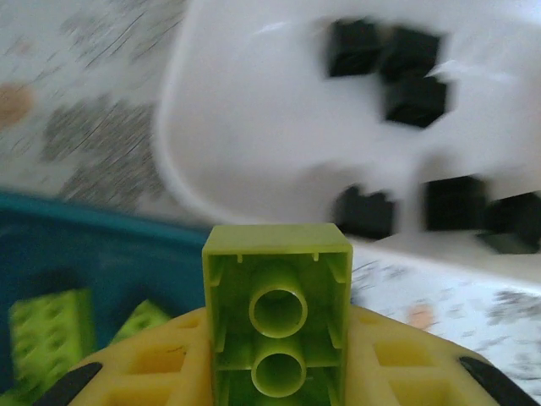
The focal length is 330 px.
<question>whats closer to the camera the lime-green brick @ x=147, y=316 or the lime-green lego @ x=279, y=279</question>
<answer>lime-green lego</answer>
<question>Can you tell whether the black cube @ x=353, y=50 is broader than 4.8 cm? True or false?</question>
<answer>false</answer>
